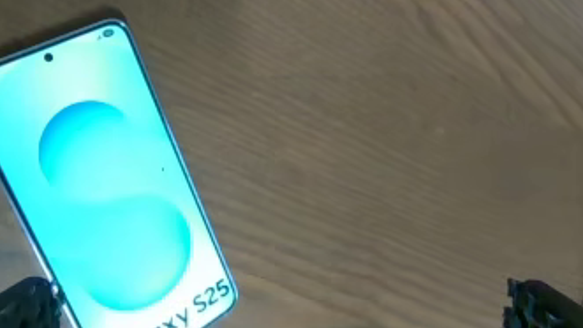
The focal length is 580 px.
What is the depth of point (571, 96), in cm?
46.7
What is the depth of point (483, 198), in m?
0.40
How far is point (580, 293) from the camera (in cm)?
48.7
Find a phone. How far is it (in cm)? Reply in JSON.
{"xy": [60, 106], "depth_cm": 22.5}
